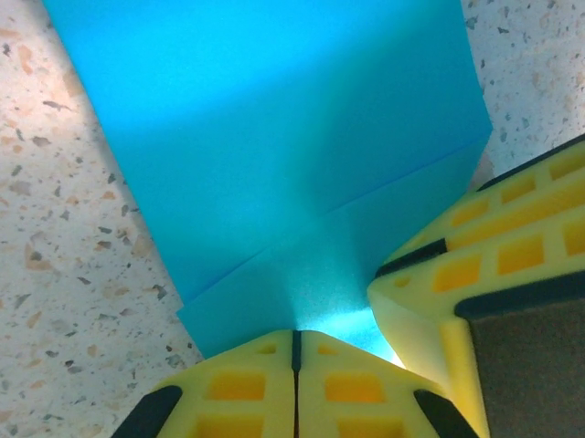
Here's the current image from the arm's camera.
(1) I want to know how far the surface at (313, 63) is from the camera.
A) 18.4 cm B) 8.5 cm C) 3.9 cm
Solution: B)
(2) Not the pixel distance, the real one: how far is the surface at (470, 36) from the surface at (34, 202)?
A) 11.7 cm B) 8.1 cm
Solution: A)
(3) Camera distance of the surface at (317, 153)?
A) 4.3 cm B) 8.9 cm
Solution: B)
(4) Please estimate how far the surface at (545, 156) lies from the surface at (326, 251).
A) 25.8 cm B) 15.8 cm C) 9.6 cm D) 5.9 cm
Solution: D)
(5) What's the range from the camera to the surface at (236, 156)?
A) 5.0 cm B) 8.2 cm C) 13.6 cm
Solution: B)
